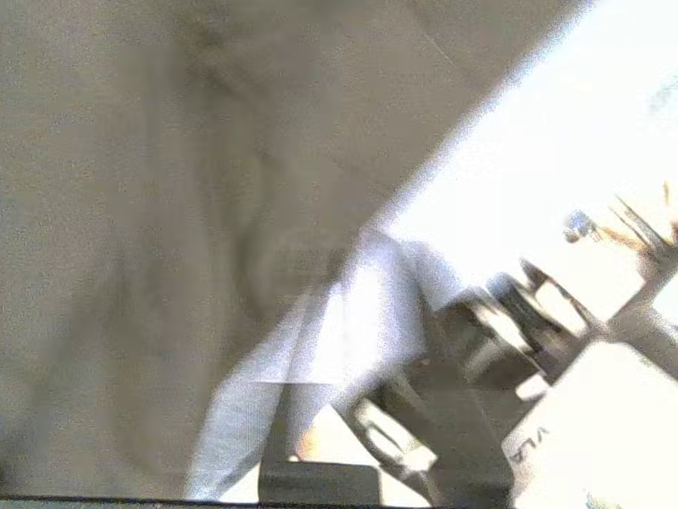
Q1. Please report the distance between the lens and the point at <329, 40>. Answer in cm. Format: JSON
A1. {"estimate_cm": 19.9}

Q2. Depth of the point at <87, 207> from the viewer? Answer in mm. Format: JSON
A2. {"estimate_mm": 188}

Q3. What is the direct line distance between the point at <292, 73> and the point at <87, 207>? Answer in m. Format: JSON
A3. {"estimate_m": 0.103}

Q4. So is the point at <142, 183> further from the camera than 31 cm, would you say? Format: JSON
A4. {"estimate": false}

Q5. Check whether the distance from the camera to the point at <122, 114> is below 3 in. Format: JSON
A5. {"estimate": false}

